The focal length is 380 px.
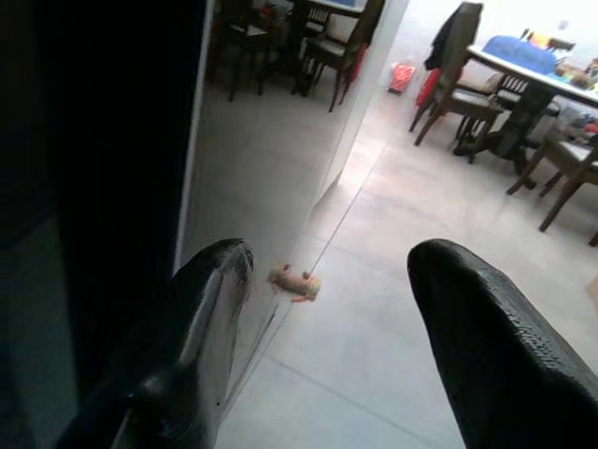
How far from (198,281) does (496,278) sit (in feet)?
0.19

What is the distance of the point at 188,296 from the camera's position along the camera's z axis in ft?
0.23

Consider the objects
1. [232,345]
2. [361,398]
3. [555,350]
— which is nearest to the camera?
[555,350]

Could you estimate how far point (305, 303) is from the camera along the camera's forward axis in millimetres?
1077

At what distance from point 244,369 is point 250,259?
874mm

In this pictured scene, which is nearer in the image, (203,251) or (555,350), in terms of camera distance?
(555,350)

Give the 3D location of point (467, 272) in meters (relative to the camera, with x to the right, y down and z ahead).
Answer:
(0.034, 0.011, 0.076)

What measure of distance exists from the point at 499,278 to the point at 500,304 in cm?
1.1

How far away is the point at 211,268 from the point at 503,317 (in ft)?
0.18

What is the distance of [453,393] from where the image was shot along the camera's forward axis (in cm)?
7.7

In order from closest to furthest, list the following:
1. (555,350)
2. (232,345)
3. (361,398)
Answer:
(555,350) → (232,345) → (361,398)

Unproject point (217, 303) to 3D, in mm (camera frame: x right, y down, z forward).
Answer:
(-15, 16, 71)

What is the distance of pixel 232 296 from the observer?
3.17 inches

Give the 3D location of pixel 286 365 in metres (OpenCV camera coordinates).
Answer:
(-0.031, 0.357, 0.929)

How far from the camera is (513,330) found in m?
0.06

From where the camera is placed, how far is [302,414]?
2.819ft

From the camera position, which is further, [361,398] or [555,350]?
[361,398]

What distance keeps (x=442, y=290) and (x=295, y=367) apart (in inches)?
36.24

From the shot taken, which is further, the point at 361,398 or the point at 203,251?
the point at 361,398

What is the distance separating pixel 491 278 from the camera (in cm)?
7.3

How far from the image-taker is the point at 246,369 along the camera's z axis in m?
0.90

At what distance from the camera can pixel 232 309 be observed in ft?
0.27
